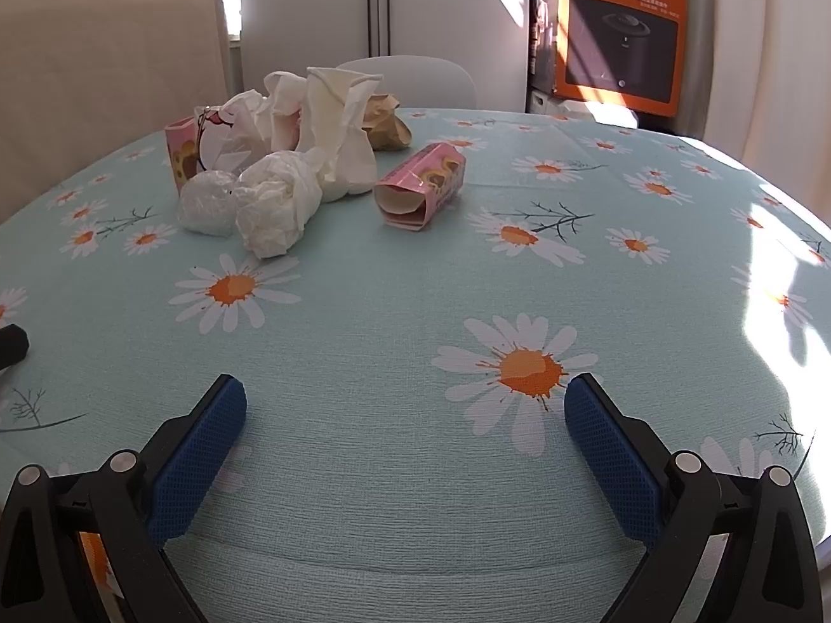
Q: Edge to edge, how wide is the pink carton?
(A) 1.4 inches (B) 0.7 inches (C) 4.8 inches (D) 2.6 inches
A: (A)
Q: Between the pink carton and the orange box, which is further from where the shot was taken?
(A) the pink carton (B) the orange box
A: (B)
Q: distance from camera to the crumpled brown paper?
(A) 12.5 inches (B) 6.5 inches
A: (A)
